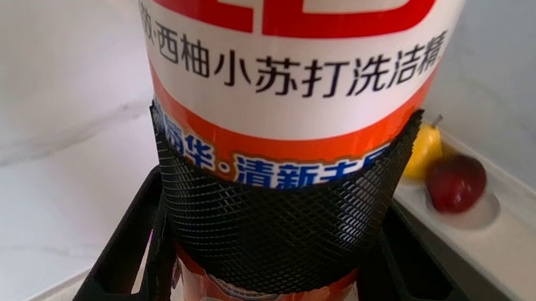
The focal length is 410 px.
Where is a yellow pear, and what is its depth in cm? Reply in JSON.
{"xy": [428, 150], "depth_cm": 63.8}
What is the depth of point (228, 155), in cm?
7.1
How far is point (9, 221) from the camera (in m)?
0.469
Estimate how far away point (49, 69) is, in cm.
38.2
